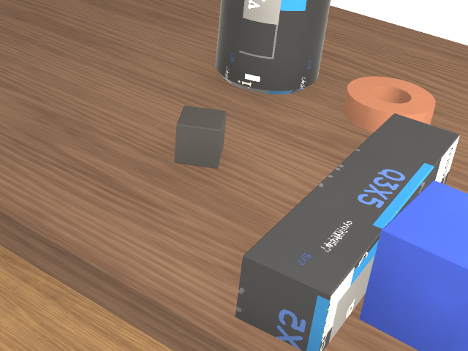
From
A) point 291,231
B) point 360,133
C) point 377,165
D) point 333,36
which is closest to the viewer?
point 291,231

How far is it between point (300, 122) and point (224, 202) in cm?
13.3

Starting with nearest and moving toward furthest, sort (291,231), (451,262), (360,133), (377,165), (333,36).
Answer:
1. (451,262)
2. (291,231)
3. (377,165)
4. (360,133)
5. (333,36)

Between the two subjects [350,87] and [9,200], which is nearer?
[9,200]

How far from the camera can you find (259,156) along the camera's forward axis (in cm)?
49.7

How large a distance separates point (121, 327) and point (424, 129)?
3.731ft

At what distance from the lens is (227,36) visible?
576 millimetres

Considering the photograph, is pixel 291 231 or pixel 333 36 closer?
pixel 291 231

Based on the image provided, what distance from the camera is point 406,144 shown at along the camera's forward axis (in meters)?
0.446

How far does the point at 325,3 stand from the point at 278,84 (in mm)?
74

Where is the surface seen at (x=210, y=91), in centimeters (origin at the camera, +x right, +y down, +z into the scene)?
(-1.9, -6.8, 58.0)

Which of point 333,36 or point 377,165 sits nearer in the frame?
point 377,165

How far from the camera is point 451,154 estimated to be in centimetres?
46.4

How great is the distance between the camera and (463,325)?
0.325m

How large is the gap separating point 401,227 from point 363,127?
223 mm

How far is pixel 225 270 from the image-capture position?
0.386m

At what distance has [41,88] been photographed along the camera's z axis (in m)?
0.556

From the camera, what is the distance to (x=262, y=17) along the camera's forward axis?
549mm

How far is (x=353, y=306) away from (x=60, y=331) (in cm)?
120.1

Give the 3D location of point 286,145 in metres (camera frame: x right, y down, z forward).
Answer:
(0.038, -0.022, 0.514)

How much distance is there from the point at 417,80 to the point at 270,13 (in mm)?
173

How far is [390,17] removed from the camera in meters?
1.082

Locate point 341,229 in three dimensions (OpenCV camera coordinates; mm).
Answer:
(54, 27, 359)
